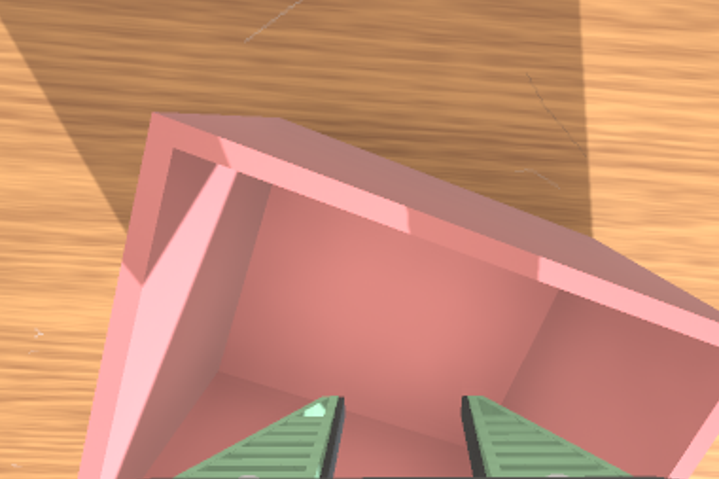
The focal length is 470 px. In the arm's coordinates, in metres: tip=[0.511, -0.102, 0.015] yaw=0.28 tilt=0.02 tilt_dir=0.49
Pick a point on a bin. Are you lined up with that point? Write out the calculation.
Bin: pixel (385, 317)
Spot straight below the gripper: (399, 291)
Offset right in the image ≈ -0.006 m
Offset up in the image ≈ -0.010 m
Image right, in the arm's axes = (cos(yaw), sin(yaw)) = (cos(0.28), sin(0.28)) = (0.961, 0.276)
Image up, in the arm's axes = (-sin(yaw), cos(yaw)) = (-0.276, 0.961)
Move = offset right × image right + offset up × image up = -0.006 × (0.961, 0.276) + (-0.010) × (-0.276, 0.961) = (-0.003, -0.011) m
Goal = tip + move = (0.511, -0.102) + (-0.003, -0.011) = (0.508, -0.113) m
Length of the move = √((-0.003)² + (-0.011)²) = 0.011 m
Lined up (within 0.02 m)? 0.011 < 0.02, so yes
